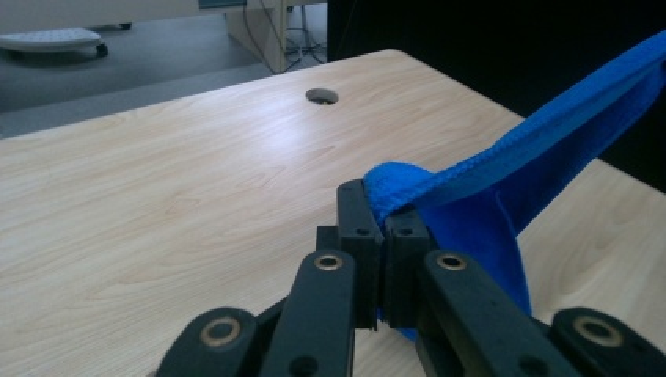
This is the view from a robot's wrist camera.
Camera-to-pixel column 237, row 54 range? I need it in feet. -> 6.0
Which is at a greater distance from the camera, pixel column 110, row 101 or pixel column 275, row 44? -> pixel column 275, row 44
Checking: how far is pixel column 237, row 54 from pixel column 275, row 44? I need it in feet. -> 0.9
Which would the camera see as farther away: pixel column 393, row 233 or pixel column 300, row 255? -> pixel column 300, row 255
What is the distance between the camera and pixel column 203, row 208? I need it in feet. -> 1.1
Camera distance of pixel column 300, row 49? I need it in feet. -> 6.2
How far are pixel column 110, row 101 and pixel column 300, row 49 from each other? I need it in feet. -> 3.3
